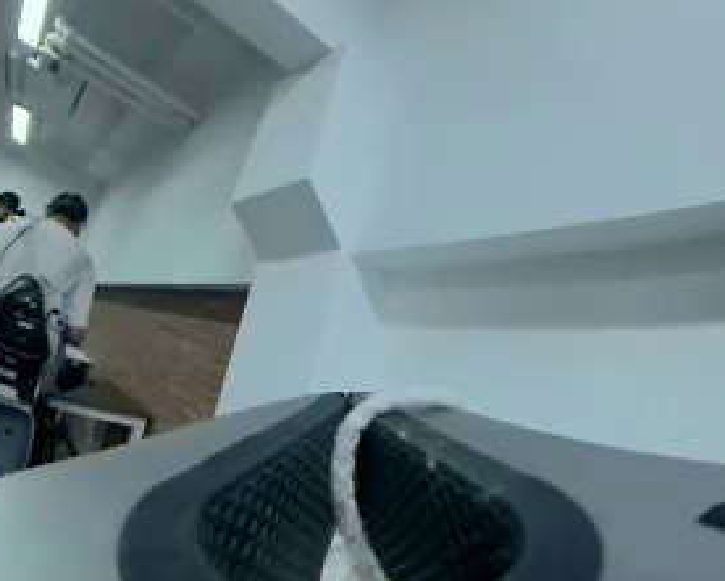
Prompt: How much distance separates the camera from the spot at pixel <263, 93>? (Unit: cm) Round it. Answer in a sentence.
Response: In this image, the depth of the spot at pixel <263, 93> is roughly 218 centimeters.

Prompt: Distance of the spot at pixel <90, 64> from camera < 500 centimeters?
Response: Yes

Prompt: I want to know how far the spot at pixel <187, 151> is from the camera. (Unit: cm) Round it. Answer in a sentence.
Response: In camera coordinates, the spot at pixel <187, 151> has a depth of 286 centimeters.

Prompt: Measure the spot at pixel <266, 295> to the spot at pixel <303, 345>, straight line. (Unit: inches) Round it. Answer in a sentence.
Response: The actual distance between the spot at pixel <266, 295> and the spot at pixel <303, 345> is close to 11 inches.

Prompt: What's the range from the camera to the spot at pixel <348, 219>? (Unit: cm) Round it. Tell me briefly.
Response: The depth of the spot at pixel <348, 219> is 106 centimeters.

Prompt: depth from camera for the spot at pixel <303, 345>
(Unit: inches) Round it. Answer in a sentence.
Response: Measured from the camera, the spot at pixel <303, 345> is 41 inches away.

